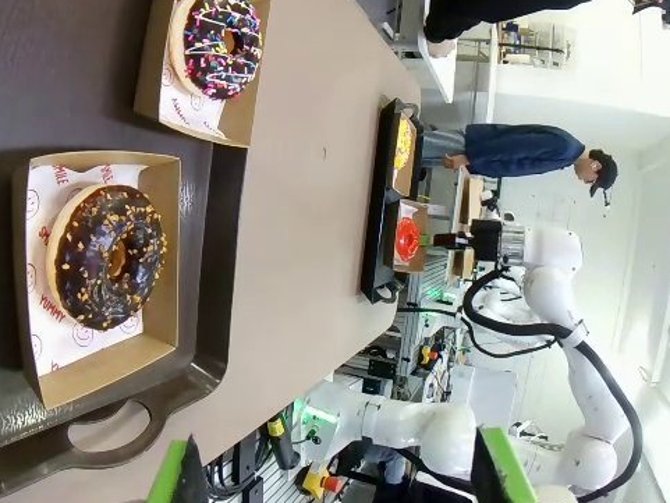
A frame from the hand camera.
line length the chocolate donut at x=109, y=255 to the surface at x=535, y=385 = 432 cm.
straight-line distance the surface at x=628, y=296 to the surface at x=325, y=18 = 475 cm.
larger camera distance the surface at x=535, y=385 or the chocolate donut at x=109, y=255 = The surface at x=535, y=385.
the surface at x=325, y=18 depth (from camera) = 62 cm.
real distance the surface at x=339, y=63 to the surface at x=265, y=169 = 24 cm.
